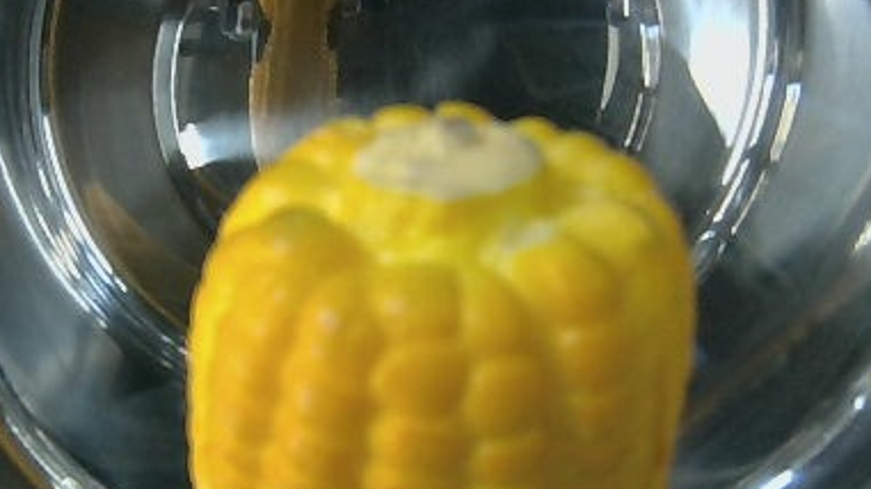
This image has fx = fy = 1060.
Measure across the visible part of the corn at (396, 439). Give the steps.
True span ~ 4.8 cm
Endpoints: (190, 439), (673, 439)
Span in the image = 673 - 190 = 483 px
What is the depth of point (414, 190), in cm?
9.9
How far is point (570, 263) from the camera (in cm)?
9.5
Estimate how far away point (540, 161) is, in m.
0.105
